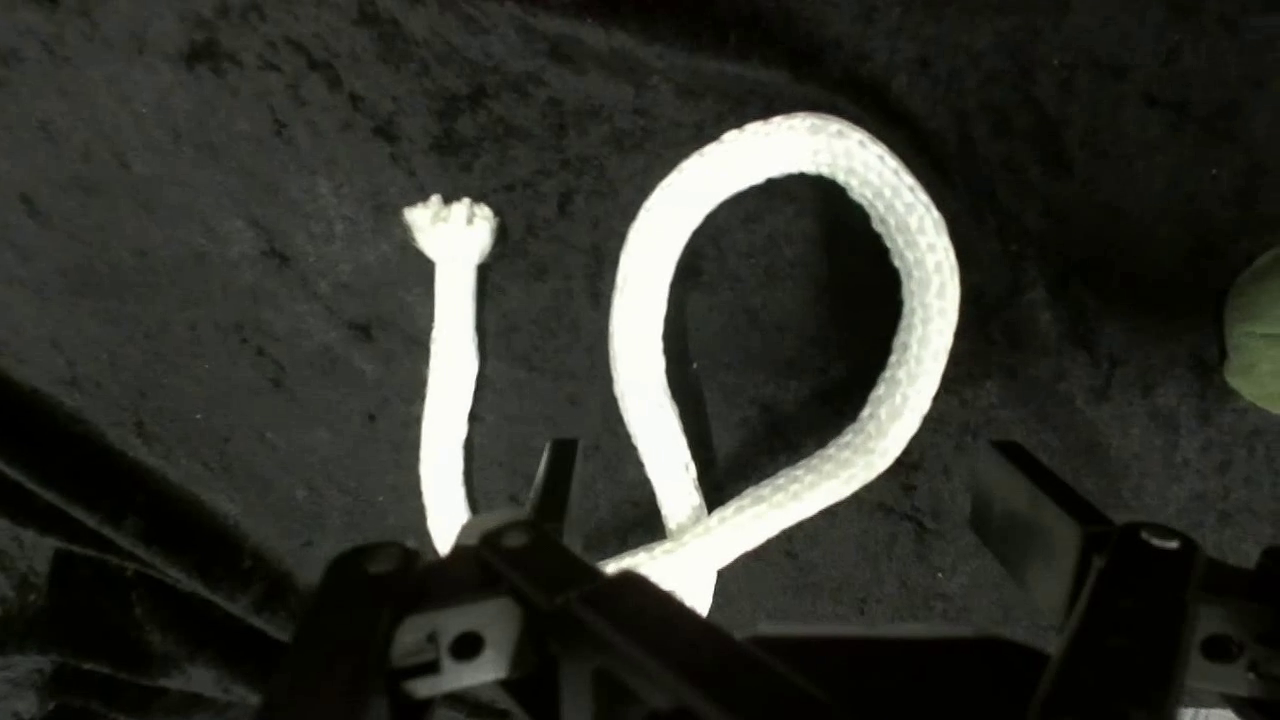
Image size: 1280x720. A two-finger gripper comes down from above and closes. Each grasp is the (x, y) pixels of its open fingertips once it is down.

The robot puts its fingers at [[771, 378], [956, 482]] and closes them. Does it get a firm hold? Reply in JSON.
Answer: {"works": true}

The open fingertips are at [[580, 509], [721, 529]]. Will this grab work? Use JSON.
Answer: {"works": false, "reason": "finger_hits_object"}

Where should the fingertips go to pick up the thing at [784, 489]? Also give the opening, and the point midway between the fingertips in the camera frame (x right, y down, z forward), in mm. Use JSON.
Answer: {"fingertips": [[617, 418], [929, 440]], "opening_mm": 90, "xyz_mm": [37, 19, 215]}

